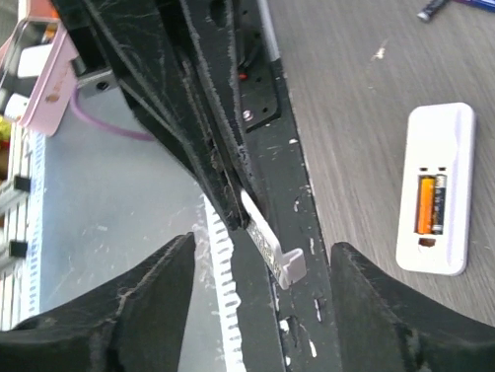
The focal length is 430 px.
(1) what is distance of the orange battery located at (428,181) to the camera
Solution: The camera is 12.7 inches from the orange battery located at (428,181).
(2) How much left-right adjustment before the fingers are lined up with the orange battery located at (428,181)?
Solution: It comes to 4.8 inches to the right.
